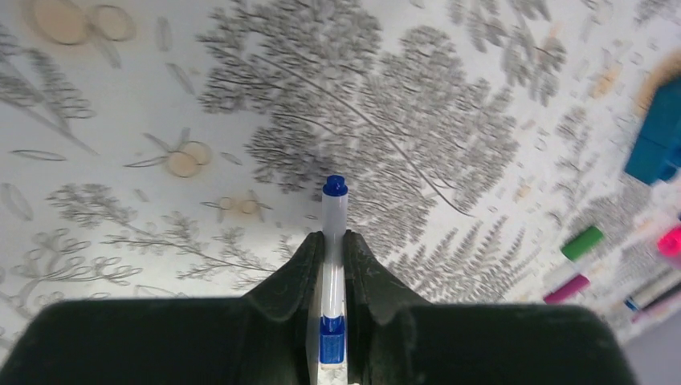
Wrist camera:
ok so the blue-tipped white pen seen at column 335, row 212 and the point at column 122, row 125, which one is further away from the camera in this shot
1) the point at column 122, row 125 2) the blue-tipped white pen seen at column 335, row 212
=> 2
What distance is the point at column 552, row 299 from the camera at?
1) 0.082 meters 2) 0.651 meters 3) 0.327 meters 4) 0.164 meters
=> 3
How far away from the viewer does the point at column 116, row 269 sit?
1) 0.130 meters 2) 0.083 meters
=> 1
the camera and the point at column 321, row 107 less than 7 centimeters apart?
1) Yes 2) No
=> 2
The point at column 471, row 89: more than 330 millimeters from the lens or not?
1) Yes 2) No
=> 2
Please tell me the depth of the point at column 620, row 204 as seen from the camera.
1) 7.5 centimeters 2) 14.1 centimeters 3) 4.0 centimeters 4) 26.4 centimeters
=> 4
